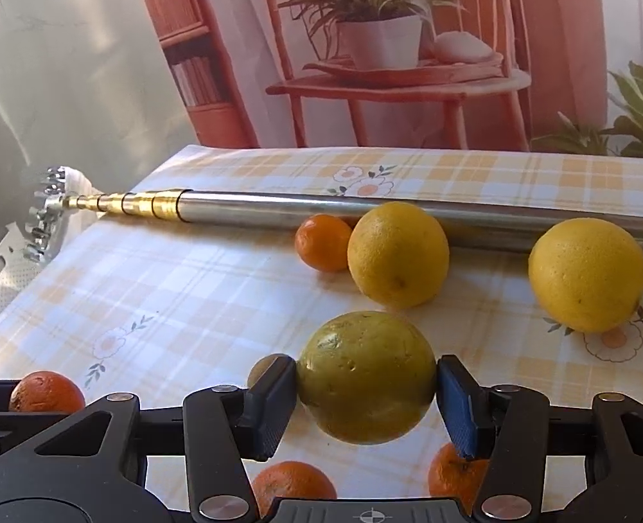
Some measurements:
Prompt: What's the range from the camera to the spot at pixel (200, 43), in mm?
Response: Roughly 846 mm.

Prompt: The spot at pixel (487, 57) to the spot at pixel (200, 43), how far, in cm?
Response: About 54.7 cm.

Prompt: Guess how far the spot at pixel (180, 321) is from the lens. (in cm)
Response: Estimated at 31.8 cm.

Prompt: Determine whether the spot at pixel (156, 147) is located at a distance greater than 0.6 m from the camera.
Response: yes

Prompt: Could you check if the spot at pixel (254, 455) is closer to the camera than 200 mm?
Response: yes

